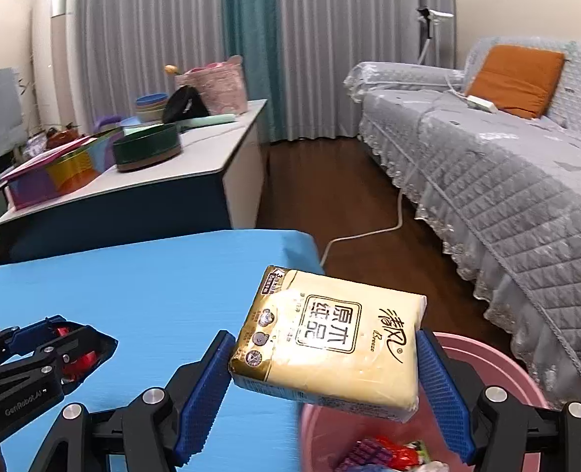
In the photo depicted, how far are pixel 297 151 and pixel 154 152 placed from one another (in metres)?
1.602

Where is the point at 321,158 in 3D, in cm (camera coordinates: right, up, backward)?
(18.4, 47.4, -183.4)

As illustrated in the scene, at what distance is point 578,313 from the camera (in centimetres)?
29.7

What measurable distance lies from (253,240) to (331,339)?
13.55 inches

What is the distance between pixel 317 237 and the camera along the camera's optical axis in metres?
1.057

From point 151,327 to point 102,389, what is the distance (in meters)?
0.095

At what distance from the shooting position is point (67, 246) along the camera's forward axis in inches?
19.13

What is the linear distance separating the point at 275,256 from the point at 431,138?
2.174ft

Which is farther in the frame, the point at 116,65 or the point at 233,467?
the point at 116,65

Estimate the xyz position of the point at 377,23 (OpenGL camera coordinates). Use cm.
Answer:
(57.9, 158.3, -179.7)

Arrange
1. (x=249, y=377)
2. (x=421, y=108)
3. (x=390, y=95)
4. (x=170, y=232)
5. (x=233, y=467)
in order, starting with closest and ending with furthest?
1. (x=249, y=377)
2. (x=233, y=467)
3. (x=170, y=232)
4. (x=421, y=108)
5. (x=390, y=95)

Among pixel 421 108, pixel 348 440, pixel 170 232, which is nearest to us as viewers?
pixel 348 440

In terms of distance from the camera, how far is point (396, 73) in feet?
4.967

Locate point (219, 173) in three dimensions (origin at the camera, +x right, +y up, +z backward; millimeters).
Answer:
(-107, 93, -444)

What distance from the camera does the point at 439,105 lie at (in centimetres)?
98.4

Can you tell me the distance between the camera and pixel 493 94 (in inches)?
41.36

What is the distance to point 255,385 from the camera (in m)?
0.103

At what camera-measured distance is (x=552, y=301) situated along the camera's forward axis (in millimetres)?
360

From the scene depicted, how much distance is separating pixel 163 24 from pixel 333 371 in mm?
2505

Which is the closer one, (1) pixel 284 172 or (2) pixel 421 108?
(2) pixel 421 108

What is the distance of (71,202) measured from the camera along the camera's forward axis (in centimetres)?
44.7

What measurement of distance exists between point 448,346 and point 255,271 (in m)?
0.250

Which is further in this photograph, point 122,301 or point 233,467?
point 122,301
